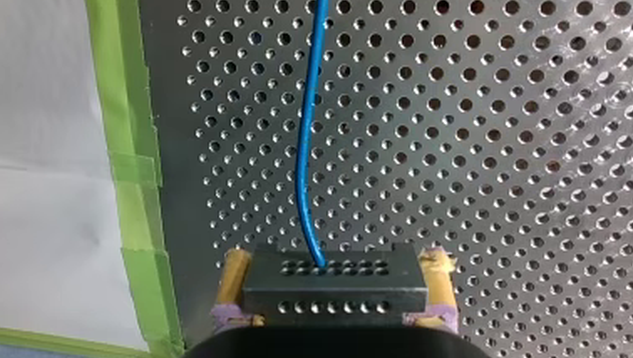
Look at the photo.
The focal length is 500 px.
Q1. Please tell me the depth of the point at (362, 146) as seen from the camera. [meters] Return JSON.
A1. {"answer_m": 0.356}

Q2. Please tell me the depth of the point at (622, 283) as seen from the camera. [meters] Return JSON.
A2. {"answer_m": 0.359}

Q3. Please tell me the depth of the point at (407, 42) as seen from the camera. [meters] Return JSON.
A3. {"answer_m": 0.320}

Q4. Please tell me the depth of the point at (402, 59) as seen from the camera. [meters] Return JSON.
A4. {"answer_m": 0.322}

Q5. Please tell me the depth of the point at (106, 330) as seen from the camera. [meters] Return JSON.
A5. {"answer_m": 0.505}

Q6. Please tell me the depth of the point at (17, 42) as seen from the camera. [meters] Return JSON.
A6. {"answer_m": 0.362}

